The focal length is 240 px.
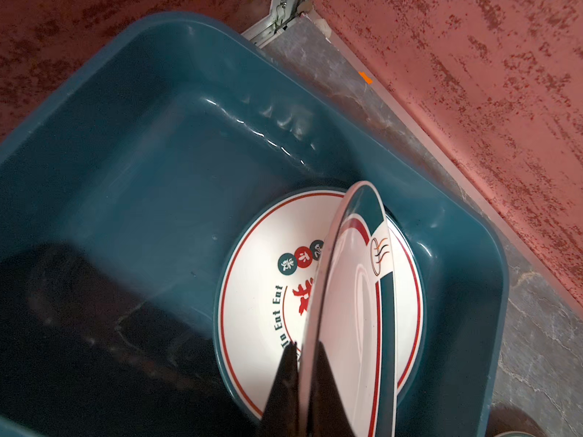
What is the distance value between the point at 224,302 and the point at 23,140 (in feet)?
0.476

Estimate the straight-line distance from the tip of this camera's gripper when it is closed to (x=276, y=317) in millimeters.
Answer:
122

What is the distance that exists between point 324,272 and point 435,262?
230mm

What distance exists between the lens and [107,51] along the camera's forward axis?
16.0 cm

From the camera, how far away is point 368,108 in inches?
11.68

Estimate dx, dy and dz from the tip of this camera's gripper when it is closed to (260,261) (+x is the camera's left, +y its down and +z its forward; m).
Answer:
(0.029, -0.016, 0.116)

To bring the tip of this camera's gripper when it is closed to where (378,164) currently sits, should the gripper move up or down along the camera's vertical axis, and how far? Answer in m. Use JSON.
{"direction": "up", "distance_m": 0.096}

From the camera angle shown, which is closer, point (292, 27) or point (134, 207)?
point (134, 207)

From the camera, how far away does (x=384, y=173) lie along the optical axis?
222 millimetres

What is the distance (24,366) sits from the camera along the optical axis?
0.145 meters

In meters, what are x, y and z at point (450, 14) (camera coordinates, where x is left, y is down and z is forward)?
(-0.159, -0.190, 0.236)

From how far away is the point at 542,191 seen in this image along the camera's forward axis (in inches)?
11.17

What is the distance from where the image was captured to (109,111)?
0.596 ft

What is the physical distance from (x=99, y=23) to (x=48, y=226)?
0.144 m

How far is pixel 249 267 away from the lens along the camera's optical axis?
0.203 metres

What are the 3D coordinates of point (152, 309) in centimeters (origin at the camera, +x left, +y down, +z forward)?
(10.9, 6.7, 20.1)

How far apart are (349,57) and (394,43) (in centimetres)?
5.8

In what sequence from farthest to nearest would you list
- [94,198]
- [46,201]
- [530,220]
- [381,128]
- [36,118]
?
[530,220]
[381,128]
[94,198]
[46,201]
[36,118]

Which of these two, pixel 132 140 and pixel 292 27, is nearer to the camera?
pixel 132 140

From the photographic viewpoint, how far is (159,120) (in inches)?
8.74

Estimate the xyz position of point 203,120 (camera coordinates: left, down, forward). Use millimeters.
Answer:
(82, -86, 234)

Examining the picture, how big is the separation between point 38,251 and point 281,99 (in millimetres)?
207

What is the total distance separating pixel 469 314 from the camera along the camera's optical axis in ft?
0.727

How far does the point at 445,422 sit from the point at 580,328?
30.3cm

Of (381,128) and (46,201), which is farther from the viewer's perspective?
(381,128)

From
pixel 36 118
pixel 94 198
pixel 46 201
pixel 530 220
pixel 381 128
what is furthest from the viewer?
pixel 530 220

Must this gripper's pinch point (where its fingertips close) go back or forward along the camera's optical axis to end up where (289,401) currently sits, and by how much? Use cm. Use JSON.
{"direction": "back", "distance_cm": 2.8}
